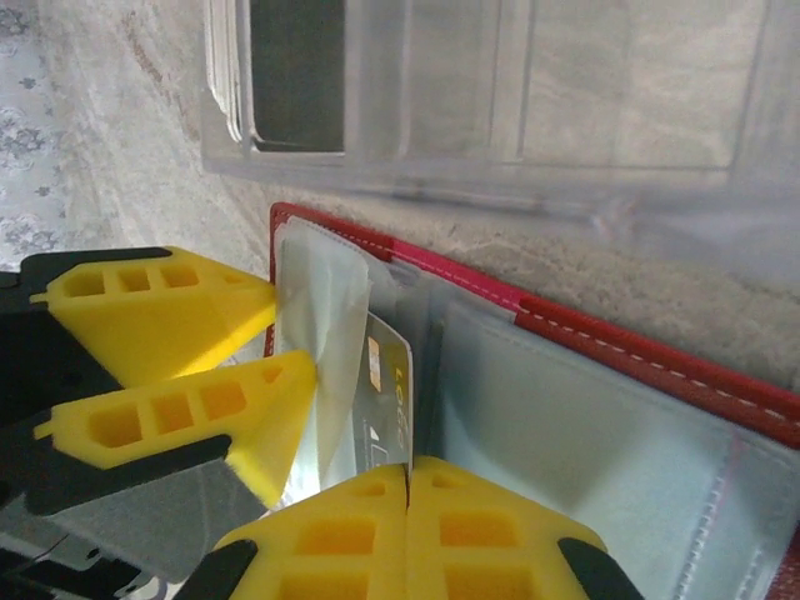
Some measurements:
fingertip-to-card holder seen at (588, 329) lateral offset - 3 cm to the right
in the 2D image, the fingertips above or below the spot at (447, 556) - above
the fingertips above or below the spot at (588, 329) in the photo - below
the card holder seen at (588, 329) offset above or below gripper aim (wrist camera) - 3 cm up
